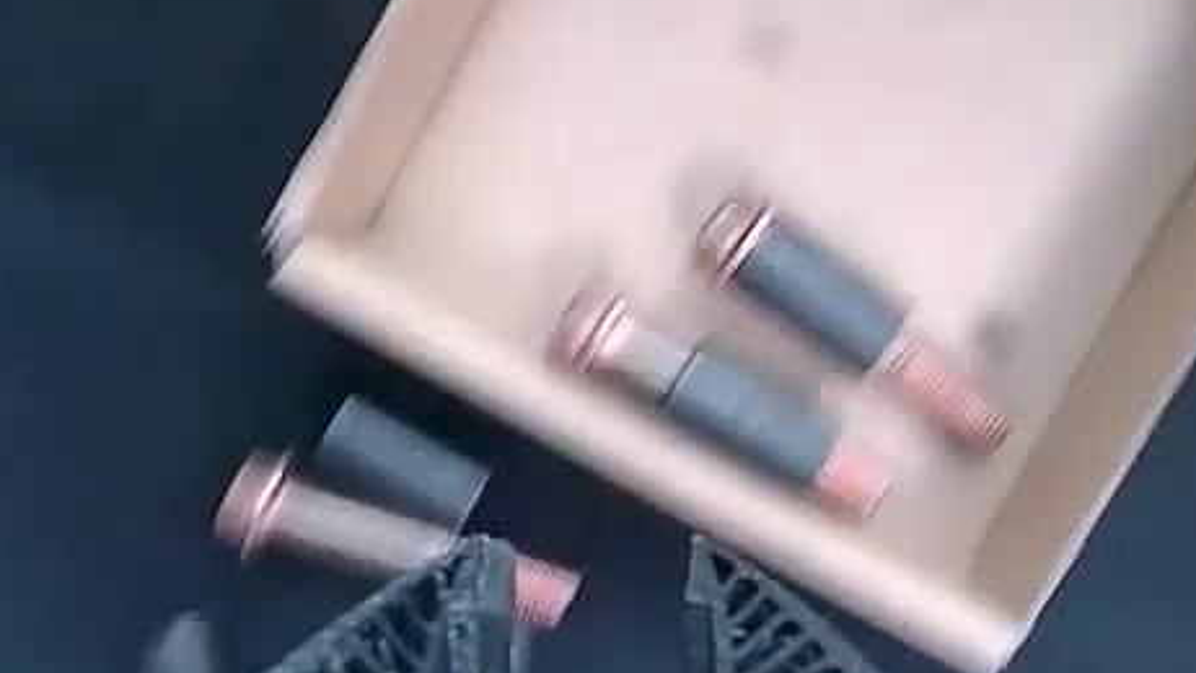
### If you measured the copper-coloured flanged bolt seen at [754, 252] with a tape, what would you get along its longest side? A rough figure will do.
Around 8 cm.

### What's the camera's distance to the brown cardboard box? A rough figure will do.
Around 25 cm.

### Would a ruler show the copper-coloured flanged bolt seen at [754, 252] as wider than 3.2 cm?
No.

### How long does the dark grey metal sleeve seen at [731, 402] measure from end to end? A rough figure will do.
Around 4 cm.

